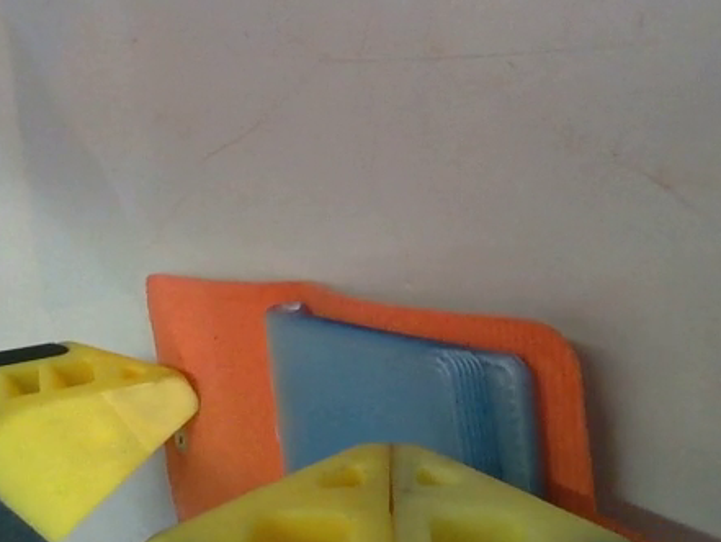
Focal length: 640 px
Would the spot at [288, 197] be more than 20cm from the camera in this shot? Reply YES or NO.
NO.
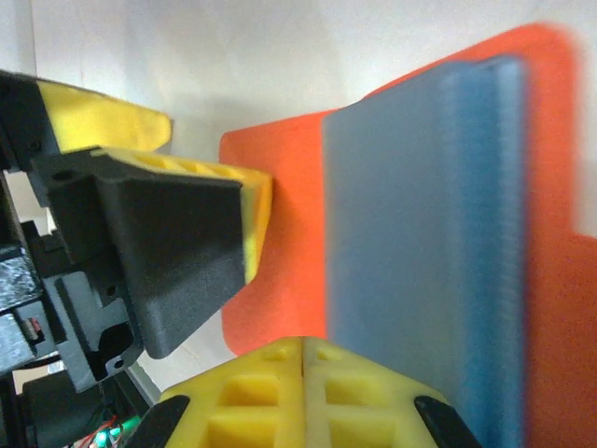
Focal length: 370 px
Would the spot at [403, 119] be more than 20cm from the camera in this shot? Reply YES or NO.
NO.
